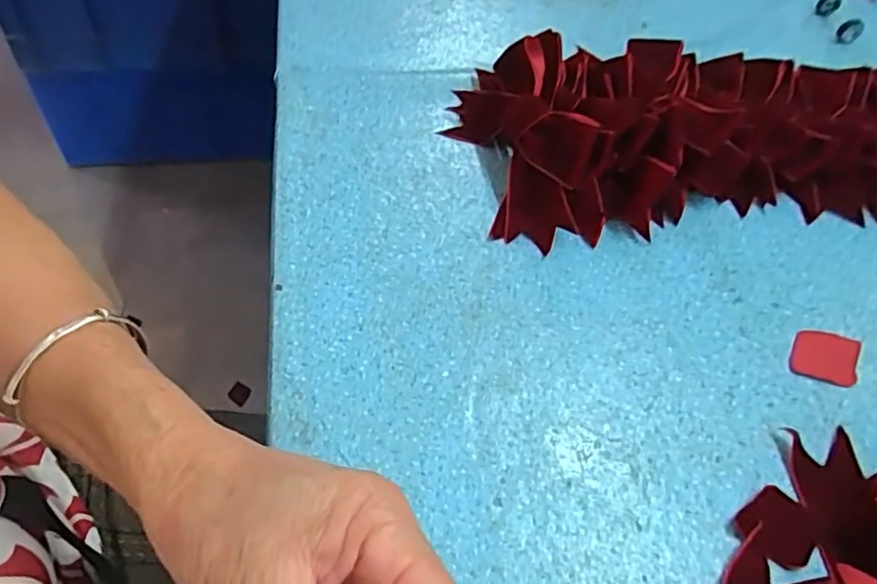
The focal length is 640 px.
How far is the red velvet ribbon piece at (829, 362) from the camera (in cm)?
36.7
